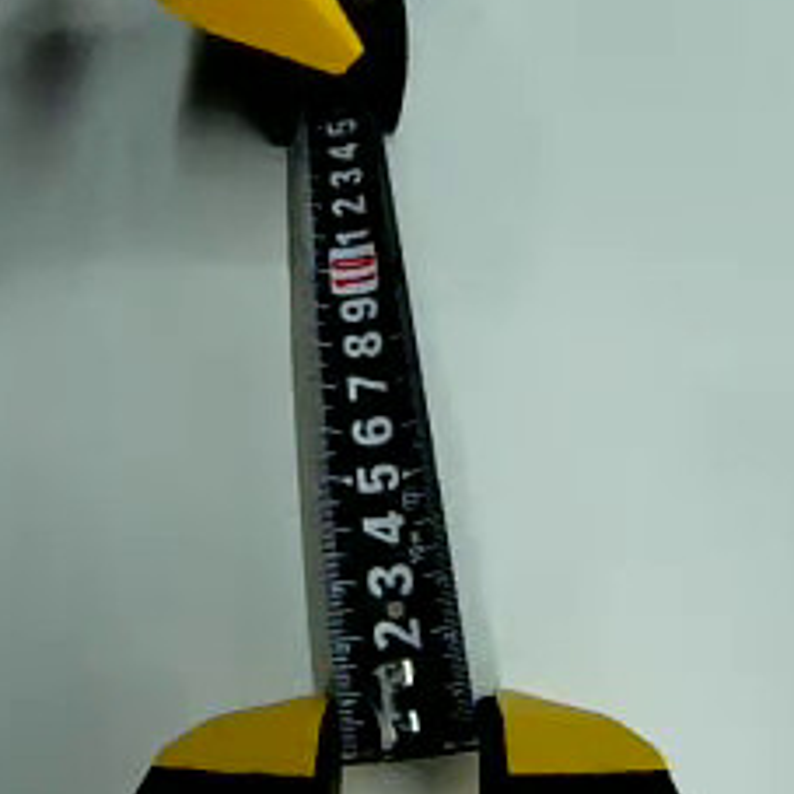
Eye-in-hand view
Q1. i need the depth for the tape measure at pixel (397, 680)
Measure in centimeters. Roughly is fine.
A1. 11 centimeters

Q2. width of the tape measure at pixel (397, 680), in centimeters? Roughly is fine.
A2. 2 centimeters

